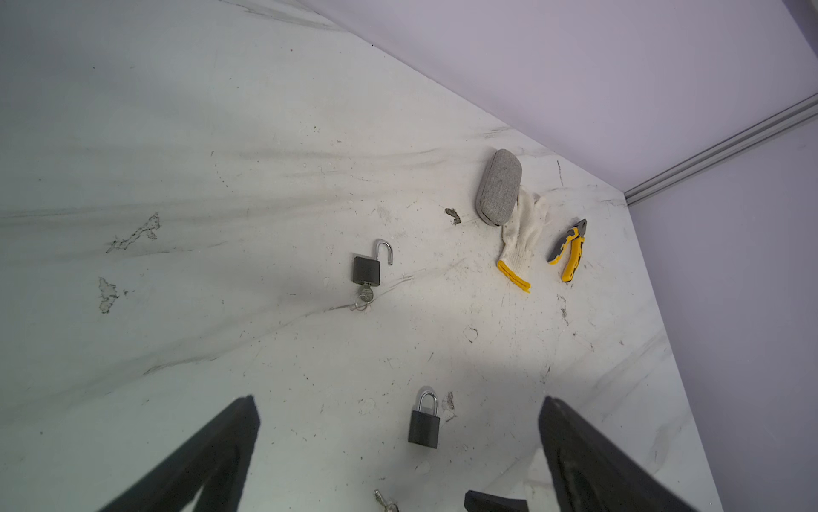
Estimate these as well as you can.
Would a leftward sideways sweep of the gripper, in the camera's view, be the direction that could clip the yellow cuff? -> no
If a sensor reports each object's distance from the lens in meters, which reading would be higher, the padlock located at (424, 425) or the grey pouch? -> the grey pouch
